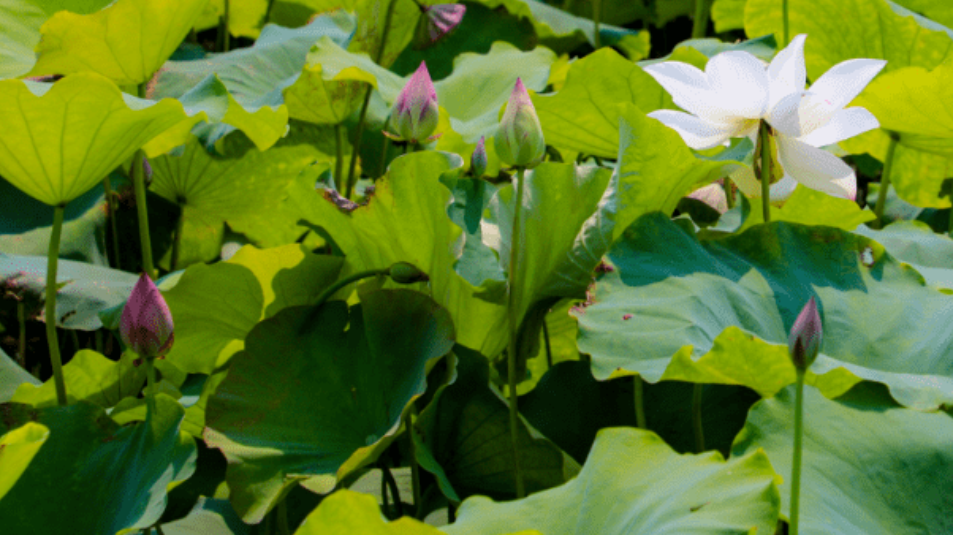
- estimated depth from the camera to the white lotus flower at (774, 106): 2.2 m
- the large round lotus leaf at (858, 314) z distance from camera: 2.4 m
